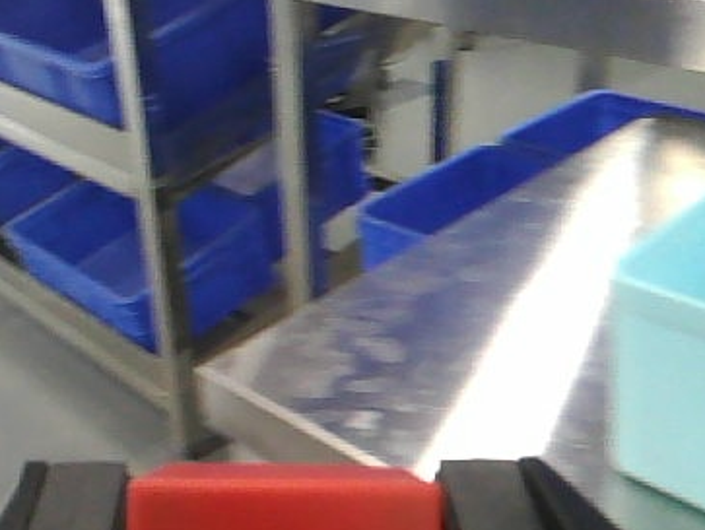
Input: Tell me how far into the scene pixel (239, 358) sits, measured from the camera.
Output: 0.528 meters.
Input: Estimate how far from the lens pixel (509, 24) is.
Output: 0.892 meters.
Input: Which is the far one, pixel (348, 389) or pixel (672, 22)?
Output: Pixel (672, 22).
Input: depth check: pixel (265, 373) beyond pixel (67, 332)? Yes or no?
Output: No.
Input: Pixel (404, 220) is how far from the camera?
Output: 1.335 meters.
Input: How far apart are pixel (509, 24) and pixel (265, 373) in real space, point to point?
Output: 0.508 meters.
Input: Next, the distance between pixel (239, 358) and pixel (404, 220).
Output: 0.826 meters.
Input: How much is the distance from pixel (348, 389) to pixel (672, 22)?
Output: 0.482 meters.
